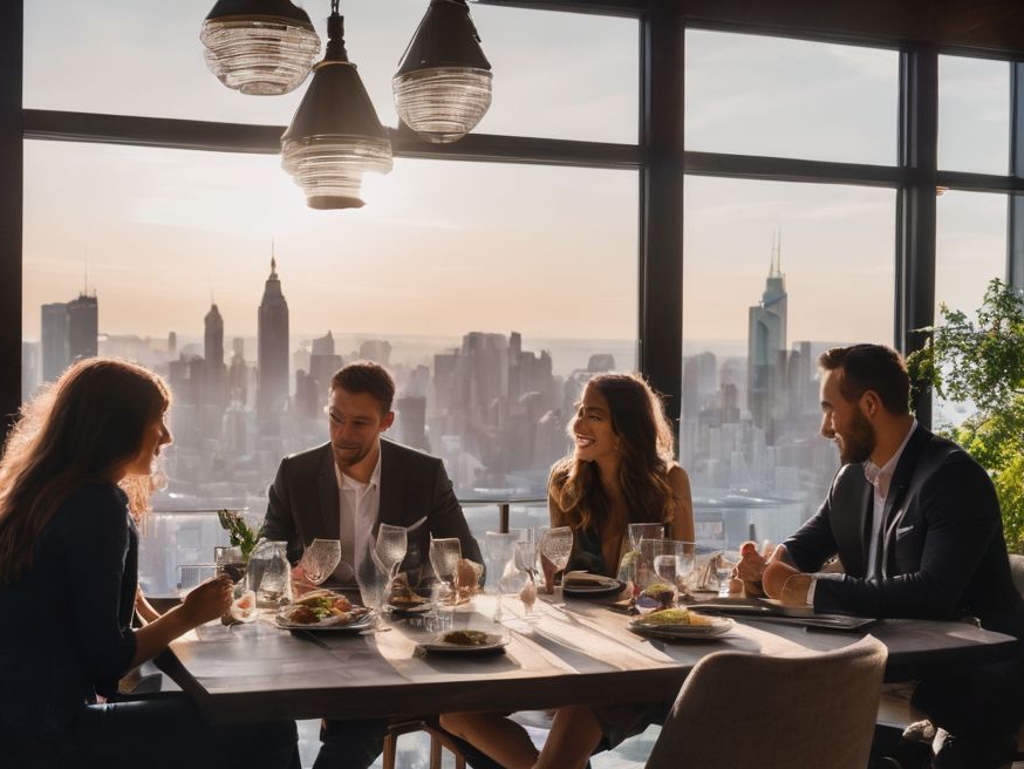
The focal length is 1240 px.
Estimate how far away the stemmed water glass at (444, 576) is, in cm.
268.2
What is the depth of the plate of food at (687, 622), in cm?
257.2
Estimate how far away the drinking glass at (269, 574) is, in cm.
272.3
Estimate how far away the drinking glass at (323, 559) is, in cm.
278.7
